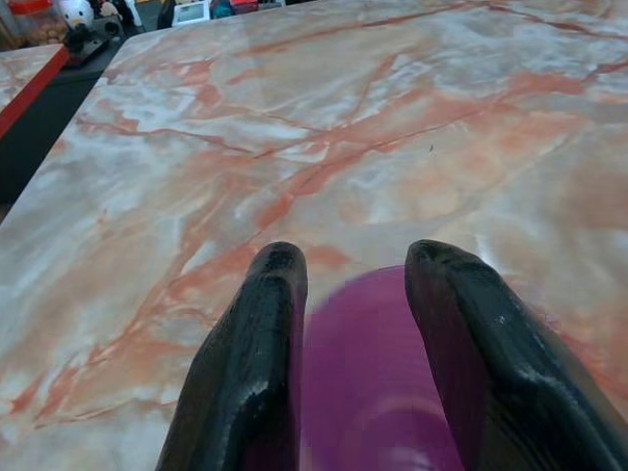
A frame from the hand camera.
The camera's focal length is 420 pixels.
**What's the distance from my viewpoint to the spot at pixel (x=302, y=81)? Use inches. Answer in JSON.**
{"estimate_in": 16.2}

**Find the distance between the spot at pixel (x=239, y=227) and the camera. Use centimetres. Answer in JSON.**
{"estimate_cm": 27.1}

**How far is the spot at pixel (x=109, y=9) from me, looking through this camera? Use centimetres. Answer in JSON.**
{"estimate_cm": 108.4}

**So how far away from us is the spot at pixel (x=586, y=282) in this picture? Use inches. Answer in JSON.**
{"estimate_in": 8.1}

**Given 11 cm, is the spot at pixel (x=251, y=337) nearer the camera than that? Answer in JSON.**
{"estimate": true}

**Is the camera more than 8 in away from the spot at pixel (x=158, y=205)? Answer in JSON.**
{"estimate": true}

